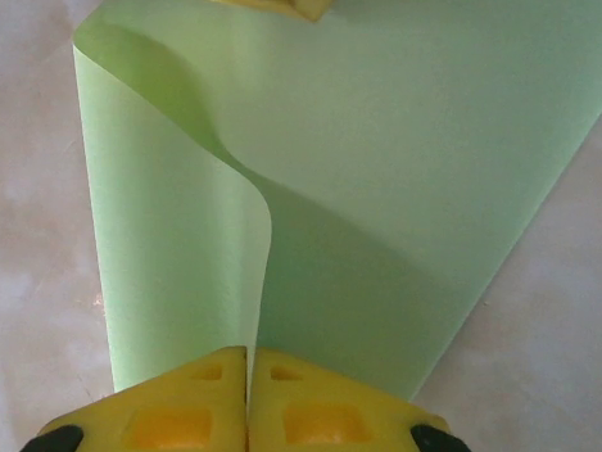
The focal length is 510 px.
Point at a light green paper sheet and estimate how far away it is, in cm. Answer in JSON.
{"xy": [403, 131], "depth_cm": 9.2}
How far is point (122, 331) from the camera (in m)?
0.108
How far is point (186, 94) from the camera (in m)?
0.110
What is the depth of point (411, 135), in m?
0.091
